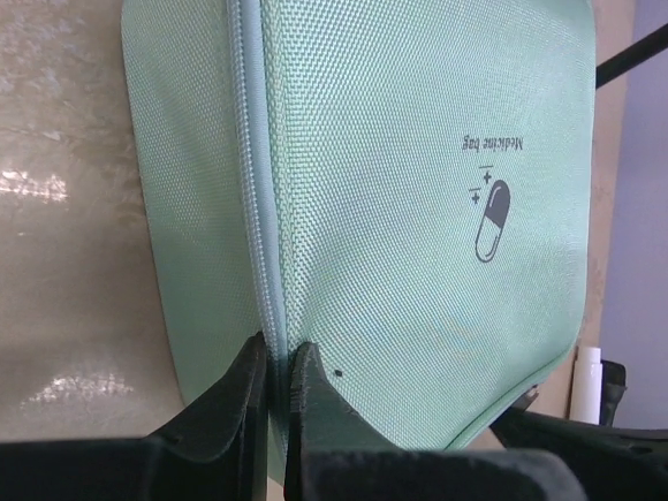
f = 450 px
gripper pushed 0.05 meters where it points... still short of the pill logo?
yes
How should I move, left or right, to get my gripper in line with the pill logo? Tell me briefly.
Right.
